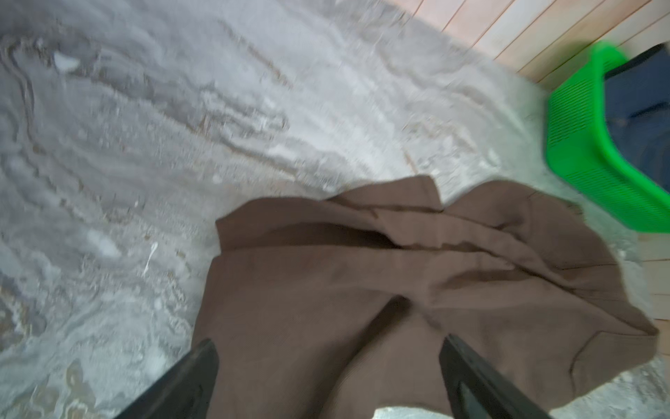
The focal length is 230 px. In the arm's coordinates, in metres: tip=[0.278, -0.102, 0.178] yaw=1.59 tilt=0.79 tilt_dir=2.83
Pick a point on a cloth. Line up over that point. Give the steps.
Cloth: pixel (345, 281)
Spot straight below the gripper: (280, 315)
Gap right in the image ≈ 0.057 m
Gap up in the image ≈ 0.028 m
Image right, in the arm's axes = (cos(yaw), sin(yaw)) = (cos(1.59), sin(1.59)) = (-0.019, 1.000)
Image up, in the arm's axes = (-sin(yaw), cos(yaw)) = (-1.000, -0.019)
Move = gap right · image right + gap up · image up = 0.057 · (-0.019, 1.000) + 0.028 · (-1.000, -0.019) = (-0.029, 0.056) m
Target = tip + move = (0.278, -0.102) + (-0.029, 0.056) = (0.249, -0.046) m
Length of the move = √((-0.029)² + 0.056²) = 0.063 m
Lined up before moving (within 0.02 m)? 0.063 ≥ 0.02, so no
